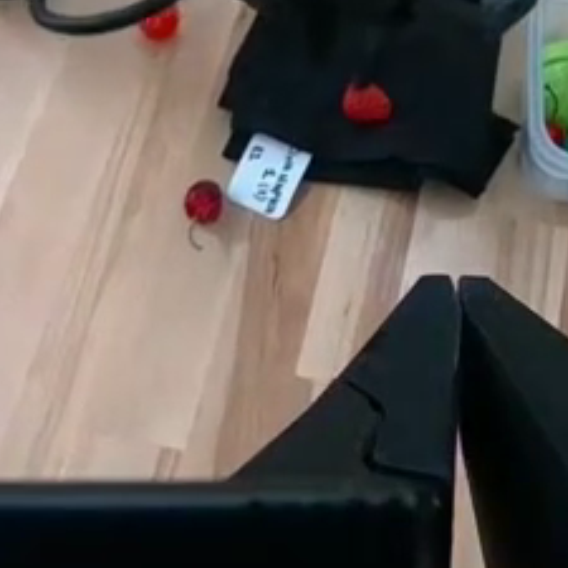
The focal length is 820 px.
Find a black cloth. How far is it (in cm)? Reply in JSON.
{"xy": [443, 142], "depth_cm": 46.1}
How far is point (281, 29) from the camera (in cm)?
49.5
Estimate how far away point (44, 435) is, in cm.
40.4
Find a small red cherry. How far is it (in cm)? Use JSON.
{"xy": [205, 203], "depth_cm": 44.6}
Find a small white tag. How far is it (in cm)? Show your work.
Pixel: (273, 165)
Edges: (252, 211), (282, 144)
Span in the image = sqrt((282 - 252)**2 + (211 - 144)**2) = 73 px
True span ~ 4.2 cm
Depth = focal length * true span / span in the image = 820 * 4.2 / 73 = 47.2 cm
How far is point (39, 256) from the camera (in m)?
0.438
